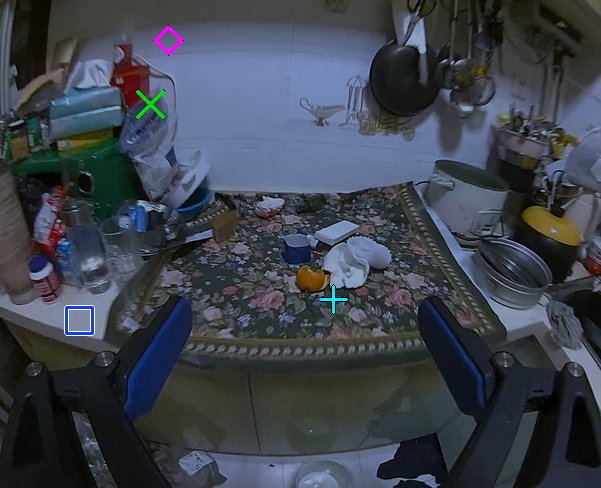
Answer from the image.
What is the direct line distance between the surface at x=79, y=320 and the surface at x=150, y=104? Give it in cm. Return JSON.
{"answer_cm": 49.0}

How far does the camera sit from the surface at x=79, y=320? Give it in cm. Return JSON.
{"answer_cm": 39.9}

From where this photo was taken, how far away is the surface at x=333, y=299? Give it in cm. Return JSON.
{"answer_cm": 53.4}

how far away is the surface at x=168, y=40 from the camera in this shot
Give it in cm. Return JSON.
{"answer_cm": 57.9}

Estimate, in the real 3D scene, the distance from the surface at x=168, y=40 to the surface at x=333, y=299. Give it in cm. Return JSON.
{"answer_cm": 78.4}

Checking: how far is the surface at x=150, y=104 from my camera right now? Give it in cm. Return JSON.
{"answer_cm": 54.2}

